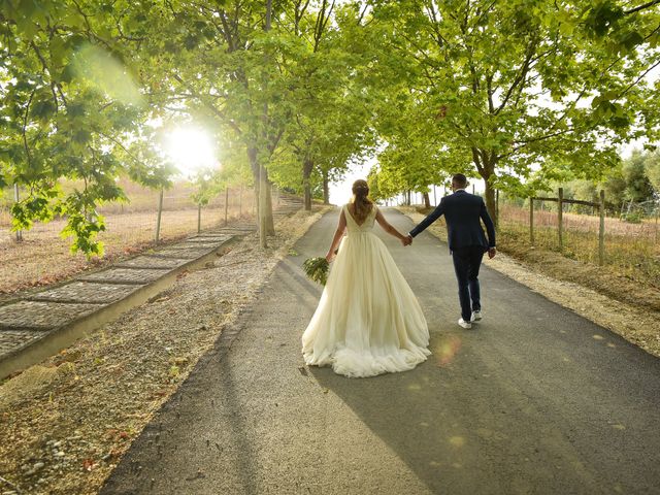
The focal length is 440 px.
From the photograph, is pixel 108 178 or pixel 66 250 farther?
pixel 66 250

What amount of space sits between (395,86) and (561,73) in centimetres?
831

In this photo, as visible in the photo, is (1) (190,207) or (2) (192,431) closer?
(2) (192,431)

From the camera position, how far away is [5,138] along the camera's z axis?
4.93 m

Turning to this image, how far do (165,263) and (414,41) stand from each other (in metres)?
11.4

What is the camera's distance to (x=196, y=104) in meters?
14.0

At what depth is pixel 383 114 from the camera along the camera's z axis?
14.9 metres

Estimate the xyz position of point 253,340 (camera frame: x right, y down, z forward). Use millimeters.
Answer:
(-1064, 1293, 6039)

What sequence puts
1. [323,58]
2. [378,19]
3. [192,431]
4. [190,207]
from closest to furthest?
[192,431], [323,58], [378,19], [190,207]

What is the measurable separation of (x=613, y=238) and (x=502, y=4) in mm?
12138

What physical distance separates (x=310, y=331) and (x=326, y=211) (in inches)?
1137

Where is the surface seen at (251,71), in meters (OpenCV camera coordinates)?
(-1.88, -4.18, 10.37)

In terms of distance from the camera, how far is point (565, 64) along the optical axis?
10281 millimetres

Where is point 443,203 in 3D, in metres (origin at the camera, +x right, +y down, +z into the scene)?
(1.71, -0.66, 6.53)

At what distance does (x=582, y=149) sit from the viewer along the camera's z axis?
48.0 feet

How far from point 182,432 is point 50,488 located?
98 centimetres

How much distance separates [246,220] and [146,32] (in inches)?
857

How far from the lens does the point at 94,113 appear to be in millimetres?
3957

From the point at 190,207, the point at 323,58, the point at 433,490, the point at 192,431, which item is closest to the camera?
the point at 433,490

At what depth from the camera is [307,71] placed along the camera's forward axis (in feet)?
39.9

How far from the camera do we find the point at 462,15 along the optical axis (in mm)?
14477

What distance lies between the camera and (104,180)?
4.26 m

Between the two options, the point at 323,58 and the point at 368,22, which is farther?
the point at 368,22
